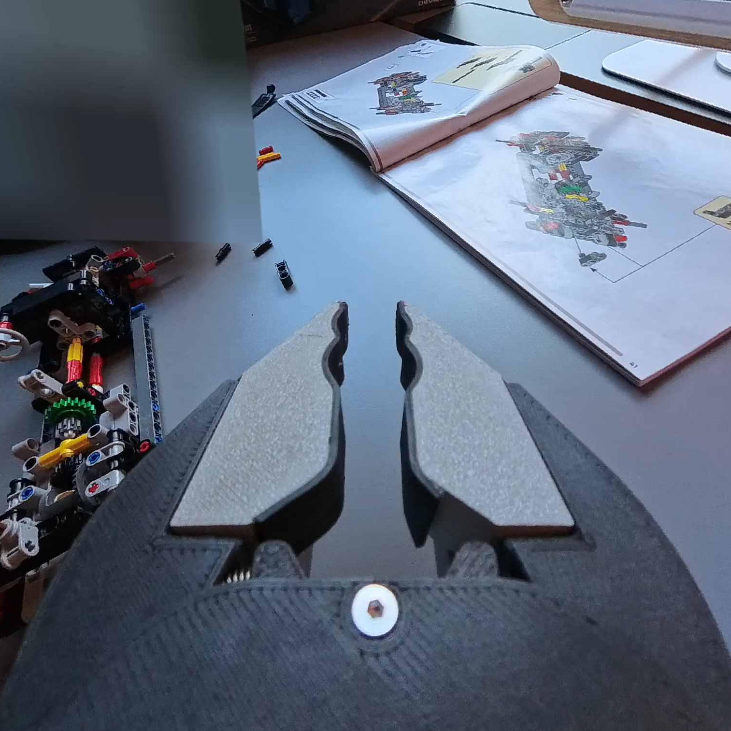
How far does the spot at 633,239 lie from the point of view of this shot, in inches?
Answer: 8.7
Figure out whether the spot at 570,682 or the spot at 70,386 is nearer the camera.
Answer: spot at 570,682
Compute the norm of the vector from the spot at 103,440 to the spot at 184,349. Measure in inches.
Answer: 3.0
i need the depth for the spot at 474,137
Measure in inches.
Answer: 12.7
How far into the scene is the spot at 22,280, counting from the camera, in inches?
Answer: 14.1
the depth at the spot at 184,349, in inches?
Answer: 10.1
